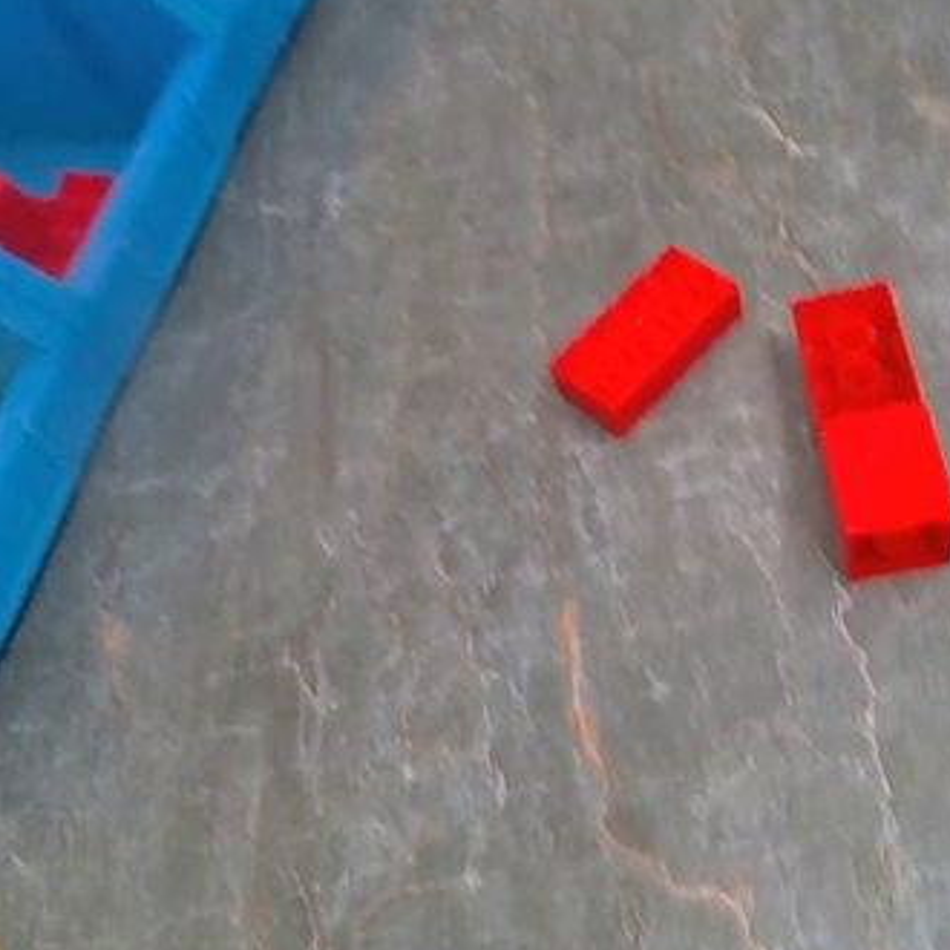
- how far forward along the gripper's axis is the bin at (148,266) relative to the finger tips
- about 36.6 cm
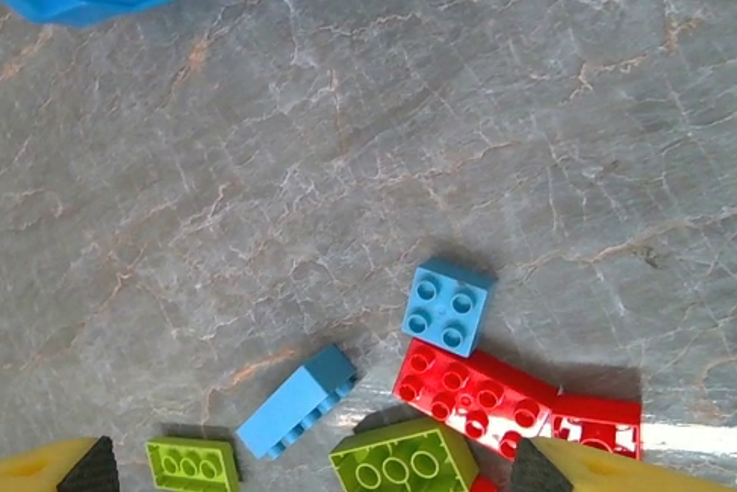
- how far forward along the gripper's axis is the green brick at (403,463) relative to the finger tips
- about 13.3 cm
